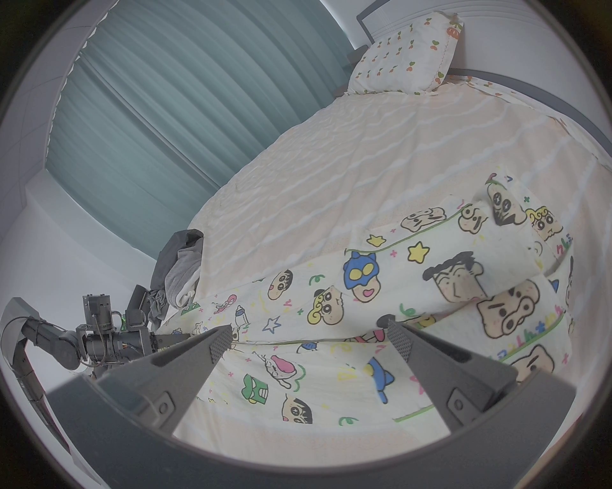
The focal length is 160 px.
Work out how far pixel (286,144) is from the camera's viewpoint. Measure in metres. A rough figure will do. 0.79
Work out how far pixel (318,201) is from the camera's viewpoint. Measure in metres. A rough figure will do. 0.32
Work out how far pixel (236,132) is from the camera's viewpoint. Measure in metres. A rough figure will do. 1.16
Work out how far pixel (263,187) is from the camera's viewpoint. Measure in metres. A rough figure will do. 0.56
Work out how far pixel (256,116) is from the camera's viewpoint. Measure in metres. A rough figure will do. 1.10
